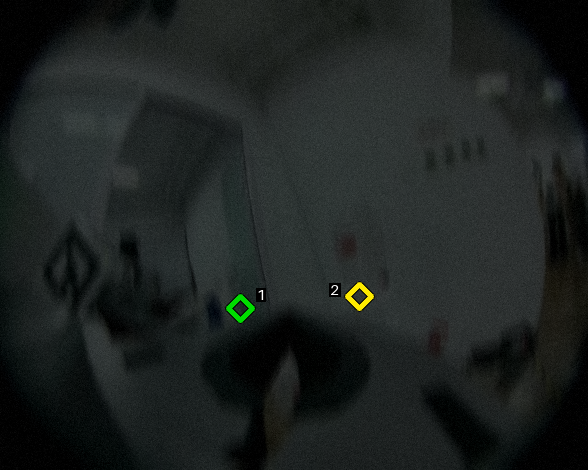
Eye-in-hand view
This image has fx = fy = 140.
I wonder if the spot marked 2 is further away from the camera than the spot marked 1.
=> No.
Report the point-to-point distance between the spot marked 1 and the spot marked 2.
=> 161.4 cm.
